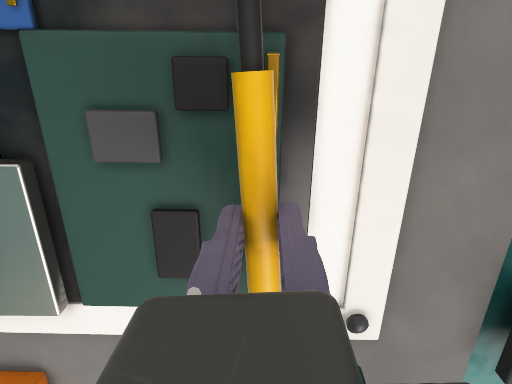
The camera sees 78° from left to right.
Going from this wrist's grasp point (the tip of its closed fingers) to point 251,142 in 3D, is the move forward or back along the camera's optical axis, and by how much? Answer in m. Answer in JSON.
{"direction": "back", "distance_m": 0.031}

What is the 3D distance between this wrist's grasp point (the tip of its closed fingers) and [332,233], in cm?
6.8

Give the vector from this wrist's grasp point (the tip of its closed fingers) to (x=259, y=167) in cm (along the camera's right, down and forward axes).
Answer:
(-0.1, -2.5, -2.7)

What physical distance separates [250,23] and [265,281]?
0.387 ft

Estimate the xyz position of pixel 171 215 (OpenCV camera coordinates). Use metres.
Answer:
(-0.052, 0.014, 0.195)

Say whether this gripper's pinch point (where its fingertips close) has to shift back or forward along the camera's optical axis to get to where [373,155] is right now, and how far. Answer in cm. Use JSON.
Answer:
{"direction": "forward", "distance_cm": 2.0}

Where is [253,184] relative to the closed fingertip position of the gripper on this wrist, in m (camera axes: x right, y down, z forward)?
(-0.004, -0.017, -0.024)

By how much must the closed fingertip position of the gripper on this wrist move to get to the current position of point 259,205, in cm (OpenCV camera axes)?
(-0.1, -0.7, -2.1)

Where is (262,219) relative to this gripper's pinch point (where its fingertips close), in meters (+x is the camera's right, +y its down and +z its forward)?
(0.000, -0.001, -0.019)

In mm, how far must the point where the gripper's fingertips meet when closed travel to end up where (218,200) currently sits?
40

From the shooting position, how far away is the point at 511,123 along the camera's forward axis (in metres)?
0.198

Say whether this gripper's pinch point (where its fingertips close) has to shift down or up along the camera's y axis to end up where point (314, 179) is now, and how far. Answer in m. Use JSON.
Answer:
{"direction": "up", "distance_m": 0.021}

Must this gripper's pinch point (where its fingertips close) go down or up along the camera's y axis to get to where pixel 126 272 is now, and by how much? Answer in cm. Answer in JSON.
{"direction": "down", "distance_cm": 4.2}

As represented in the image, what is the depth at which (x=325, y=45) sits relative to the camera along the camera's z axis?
172mm

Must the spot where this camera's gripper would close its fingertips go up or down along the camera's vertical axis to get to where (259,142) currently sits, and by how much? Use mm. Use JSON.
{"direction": "up", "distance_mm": 35}

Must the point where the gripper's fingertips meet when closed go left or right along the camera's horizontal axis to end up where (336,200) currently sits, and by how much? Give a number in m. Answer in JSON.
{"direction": "right", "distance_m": 0.049}

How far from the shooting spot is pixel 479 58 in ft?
0.605

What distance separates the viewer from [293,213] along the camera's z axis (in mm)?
149
